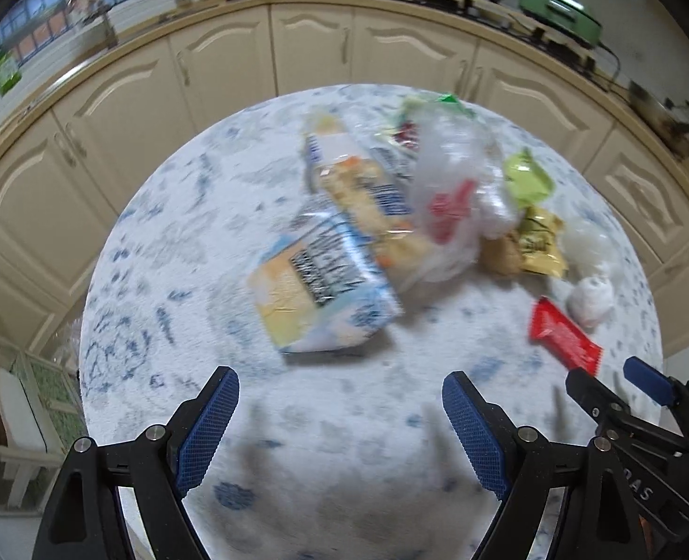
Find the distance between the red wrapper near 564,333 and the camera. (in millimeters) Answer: 162
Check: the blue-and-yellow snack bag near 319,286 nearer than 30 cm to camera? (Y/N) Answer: Y
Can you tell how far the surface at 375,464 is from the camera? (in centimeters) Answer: 13.2
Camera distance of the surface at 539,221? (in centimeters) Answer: 18.8
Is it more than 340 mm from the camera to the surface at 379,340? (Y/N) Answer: N
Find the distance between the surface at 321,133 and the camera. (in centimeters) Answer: 18.3
